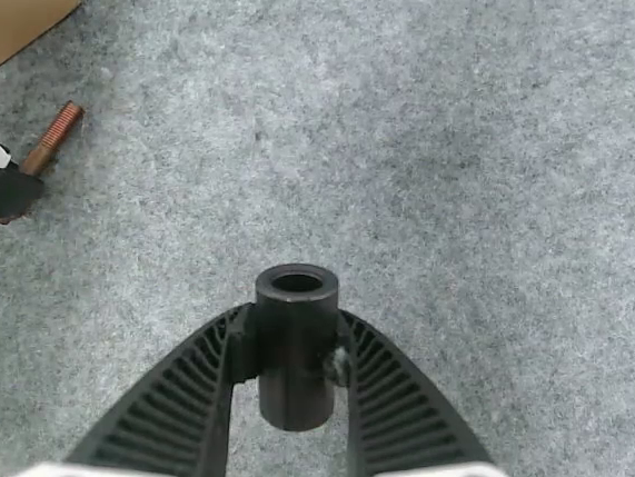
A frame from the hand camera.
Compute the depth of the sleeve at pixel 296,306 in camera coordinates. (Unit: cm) 11.7 centimeters
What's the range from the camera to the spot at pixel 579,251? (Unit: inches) 9.7 inches
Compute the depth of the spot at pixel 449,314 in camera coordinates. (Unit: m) 0.249 meters
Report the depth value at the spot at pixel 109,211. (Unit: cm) 27.3 centimeters
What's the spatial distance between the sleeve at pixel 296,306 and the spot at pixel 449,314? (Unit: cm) 15.2 centimeters
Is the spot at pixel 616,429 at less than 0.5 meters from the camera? yes
